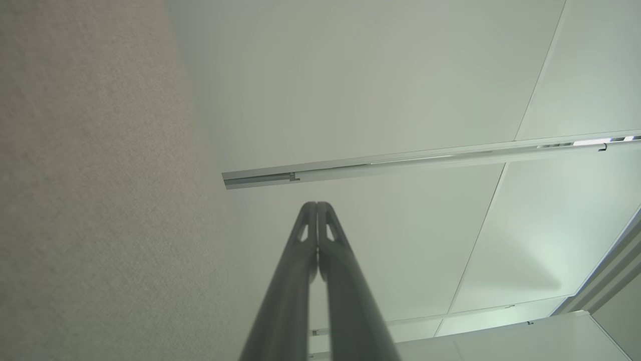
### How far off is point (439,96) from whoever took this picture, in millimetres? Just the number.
592

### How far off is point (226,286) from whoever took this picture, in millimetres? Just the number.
386

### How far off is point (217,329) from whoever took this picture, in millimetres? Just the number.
332

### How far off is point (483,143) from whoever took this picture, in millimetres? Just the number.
666

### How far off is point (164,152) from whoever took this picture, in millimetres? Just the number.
267

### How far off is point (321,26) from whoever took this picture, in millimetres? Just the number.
498

